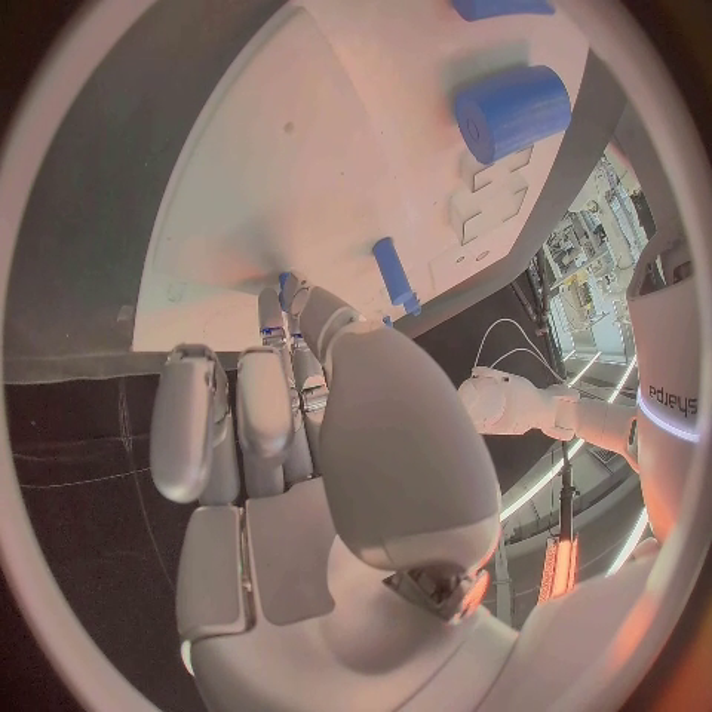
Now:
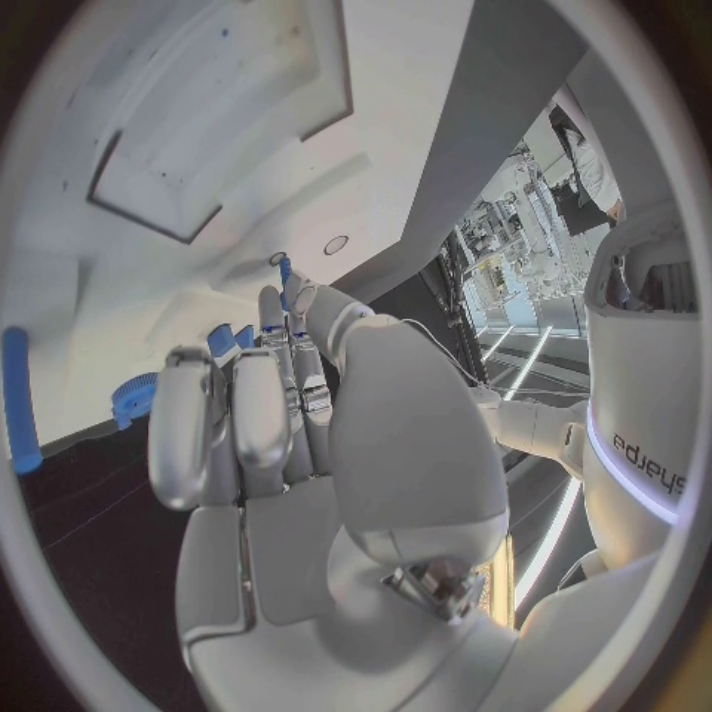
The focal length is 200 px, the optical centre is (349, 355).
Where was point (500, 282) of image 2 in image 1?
[588, 301]
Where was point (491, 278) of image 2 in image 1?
[579, 295]
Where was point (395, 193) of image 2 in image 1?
[512, 229]
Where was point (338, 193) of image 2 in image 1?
[492, 231]
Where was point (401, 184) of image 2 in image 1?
[516, 225]
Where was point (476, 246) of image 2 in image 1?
[563, 260]
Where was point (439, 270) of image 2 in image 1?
[528, 282]
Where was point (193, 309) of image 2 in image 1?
[414, 277]
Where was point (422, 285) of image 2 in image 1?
[513, 295]
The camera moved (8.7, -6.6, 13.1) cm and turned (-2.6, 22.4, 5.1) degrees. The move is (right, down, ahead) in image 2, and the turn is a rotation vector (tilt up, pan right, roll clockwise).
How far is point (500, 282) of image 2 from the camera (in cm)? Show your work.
Match in image 1: (588, 301)
Lens distortion: too large to triangulate
Depth by eye ~ 275.6 cm
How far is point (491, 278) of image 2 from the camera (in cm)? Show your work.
Match in image 1: (579, 295)
Lens distortion: too large to triangulate
Depth by eye ~ 279.6 cm
